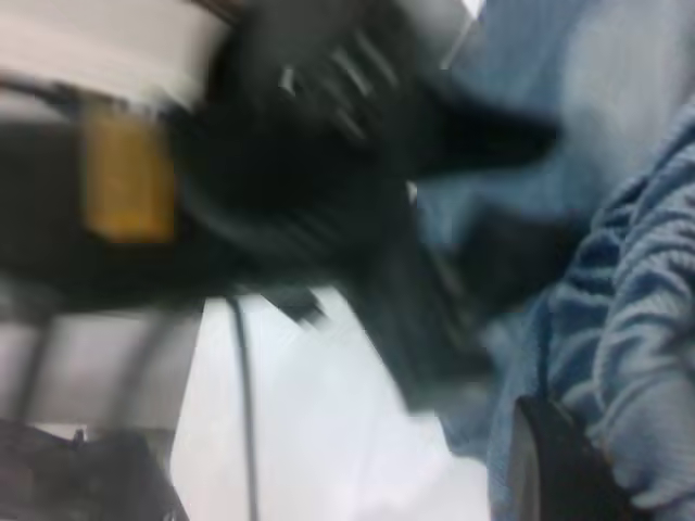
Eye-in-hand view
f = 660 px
Taking depth into account, point <113, 356> and point <45, 422> are 0.43 m apart.
By my estimate, point <26, 431> is 2.74 m from the camera.
Point <45, 422> appears at a camera distance of 3.13 m.
